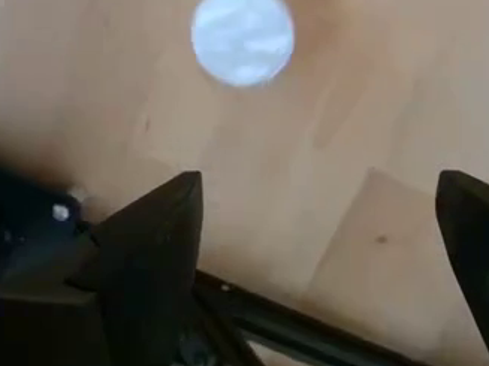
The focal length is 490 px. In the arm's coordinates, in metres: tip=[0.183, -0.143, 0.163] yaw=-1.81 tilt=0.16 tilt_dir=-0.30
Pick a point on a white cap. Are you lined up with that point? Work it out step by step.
White cap: at (243, 34)
Spot straight below the gripper: (288, 88)
Error right in the image ≈ -0.022 m
Error up in the image ≈ 0.034 m
Image right, in the arm's axes = (cos(yaw), sin(yaw)) = (cos(-1.81), sin(-1.81)) = (-0.237, -0.972)
Image up, in the arm's axes = (-sin(yaw), cos(yaw)) = (0.972, -0.237)
Move = error right * image right + error up * image up = -0.022 * (-0.237, -0.972) + 0.034 * (0.972, -0.237) = (0.038, 0.013) m
Goal = tip + move = (0.183, -0.143) + (0.038, 0.013) = (0.221, -0.130) m
Length of the move = sqrt(0.038^2 + 0.013^2) = 0.040 m
Lined up (within 0.02 m)? 0.040 >= 0.02, so no
